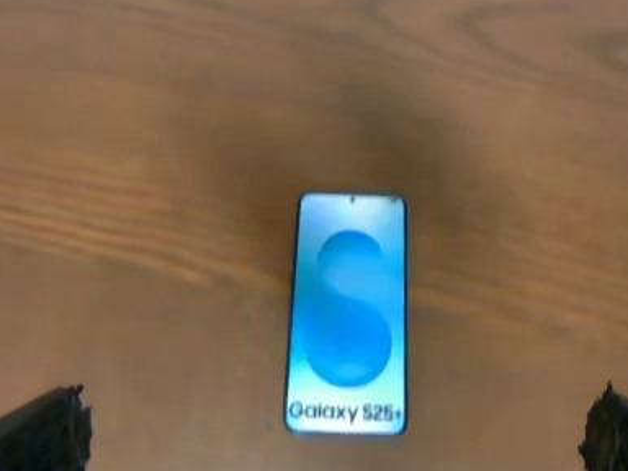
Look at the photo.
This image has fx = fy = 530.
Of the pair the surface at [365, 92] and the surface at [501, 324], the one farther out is the surface at [365, 92].
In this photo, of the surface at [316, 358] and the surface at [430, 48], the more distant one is the surface at [430, 48].
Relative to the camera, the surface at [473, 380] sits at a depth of 13 inches.
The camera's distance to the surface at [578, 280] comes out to 14 inches.
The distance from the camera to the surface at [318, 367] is 13 inches.
